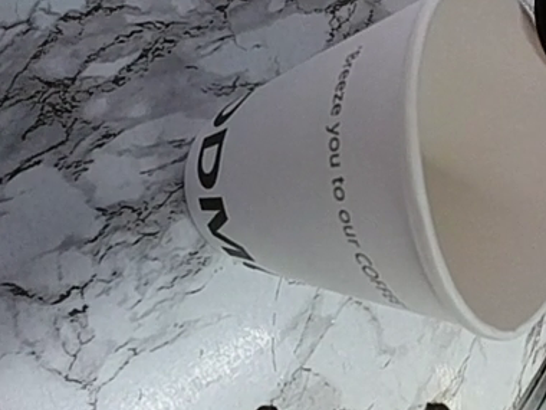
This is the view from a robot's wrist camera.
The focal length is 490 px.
- distance camera the point at (492, 199)
- About 5.7 inches
- The point at (30, 321) — depth?
- About 5.4 inches
- What's the camera's distance to the point at (285, 148)?
- About 4.4 inches
